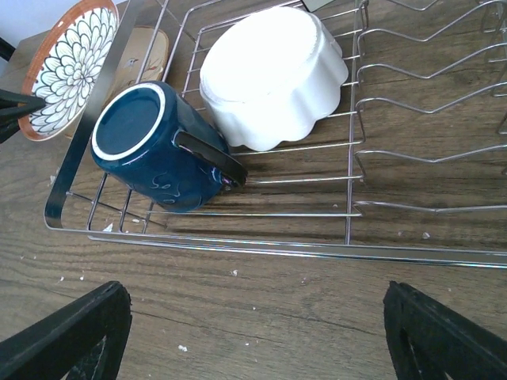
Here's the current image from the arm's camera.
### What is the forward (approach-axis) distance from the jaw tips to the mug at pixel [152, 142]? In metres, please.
0.137 metres

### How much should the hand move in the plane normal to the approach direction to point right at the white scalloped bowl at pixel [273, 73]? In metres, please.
0.013 metres right, then 0.052 metres up

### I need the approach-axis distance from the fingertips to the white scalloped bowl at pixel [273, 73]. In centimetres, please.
19.3 centimetres

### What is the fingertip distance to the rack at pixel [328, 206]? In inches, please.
7.1 inches

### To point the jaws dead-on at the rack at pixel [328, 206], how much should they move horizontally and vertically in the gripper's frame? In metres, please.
0.061 metres right, then 0.052 metres down

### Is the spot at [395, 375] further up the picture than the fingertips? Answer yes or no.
no

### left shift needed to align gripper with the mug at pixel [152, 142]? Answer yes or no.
yes

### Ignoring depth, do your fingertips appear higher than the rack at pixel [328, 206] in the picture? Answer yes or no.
no

